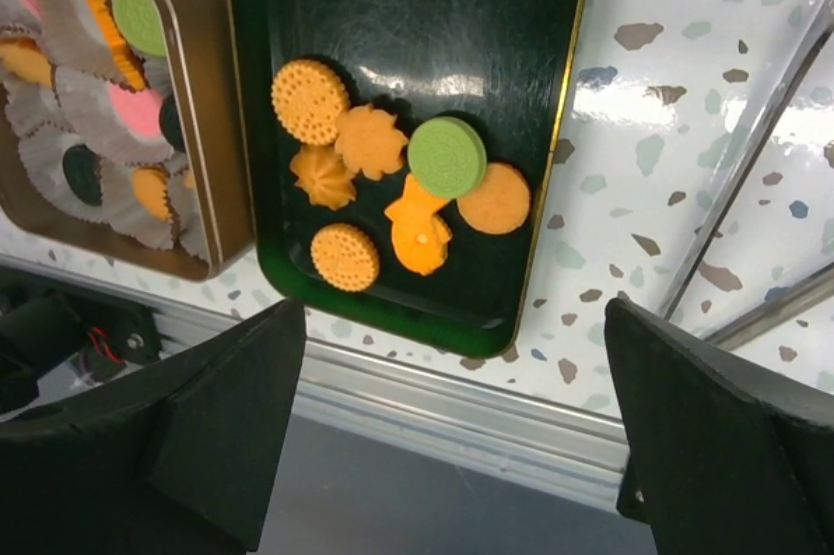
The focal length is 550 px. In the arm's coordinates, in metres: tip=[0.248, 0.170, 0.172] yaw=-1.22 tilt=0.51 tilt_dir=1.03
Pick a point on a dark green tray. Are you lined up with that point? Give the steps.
Dark green tray: pixel (440, 3)
Going straight down, the gripper lands at: (553, 153)
Gap right in the picture ≈ -0.065 m
Gap up in the picture ≈ 0.064 m
Picture right, in the arm's axes = (cos(yaw), sin(yaw)) = (cos(-1.22), sin(-1.22)) = (0.344, -0.939)
Picture up, in the arm's axes = (-sin(yaw), cos(yaw)) = (0.939, 0.344)
Move = gap right * picture right + gap up * picture up = -0.065 * (0.344, -0.939) + 0.064 * (0.939, 0.344) = (0.038, 0.083) m
Target = tip + move = (0.248, 0.170) + (0.038, 0.083) = (0.286, 0.253) m
Distance to move = sqrt(0.038^2 + 0.083^2) = 0.091 m
Lined up (within 0.02 m)? 0.091 >= 0.02, so no
